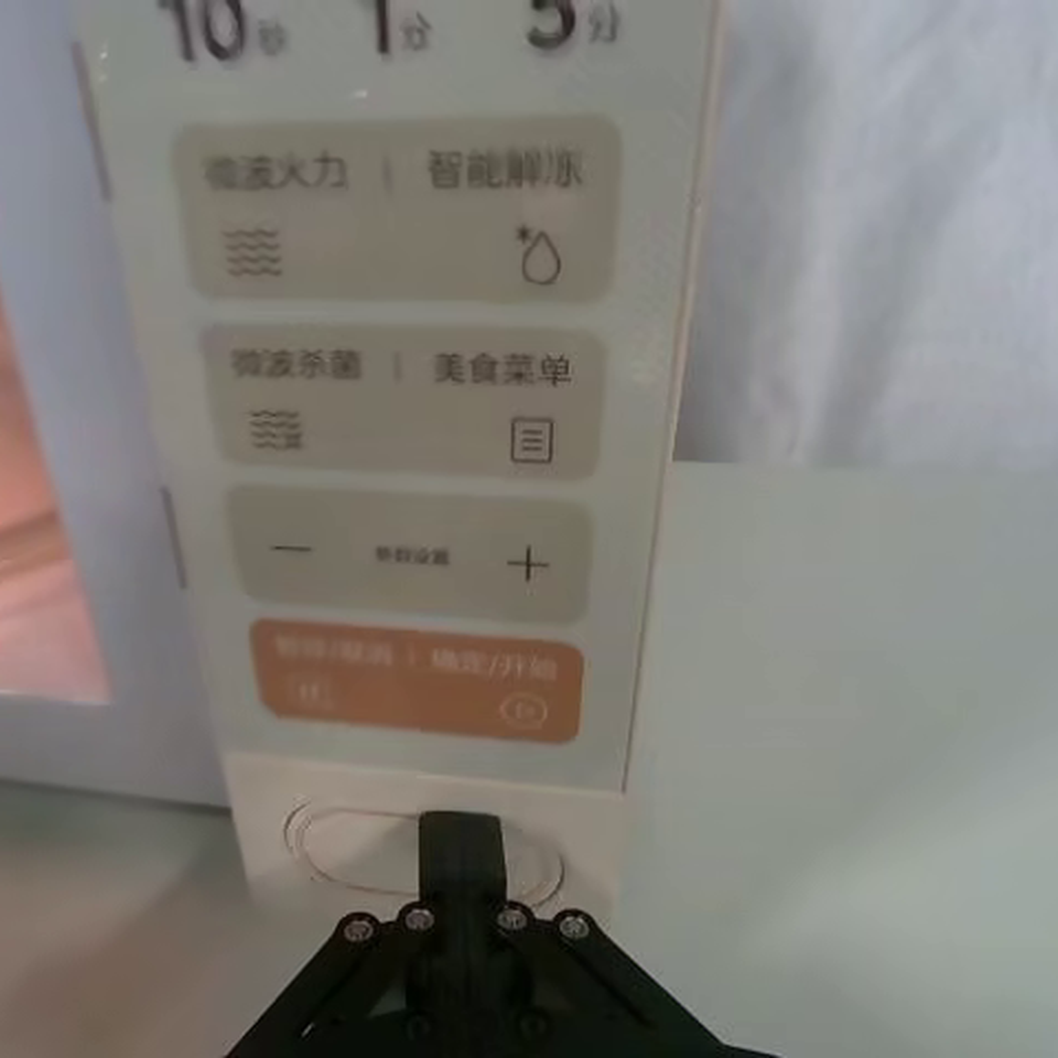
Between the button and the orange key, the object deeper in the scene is the button.
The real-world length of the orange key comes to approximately 58 millimeters.
